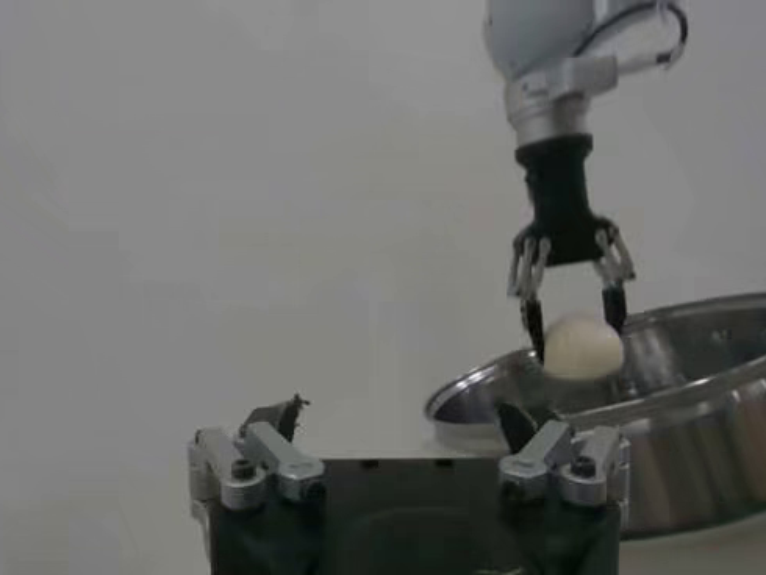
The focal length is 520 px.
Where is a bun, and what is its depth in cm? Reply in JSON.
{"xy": [583, 347], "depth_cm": 42.6}
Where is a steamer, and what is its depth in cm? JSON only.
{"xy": [744, 410], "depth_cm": 26.5}
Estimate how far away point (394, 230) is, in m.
0.675
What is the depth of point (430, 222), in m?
0.685
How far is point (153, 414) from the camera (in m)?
0.627
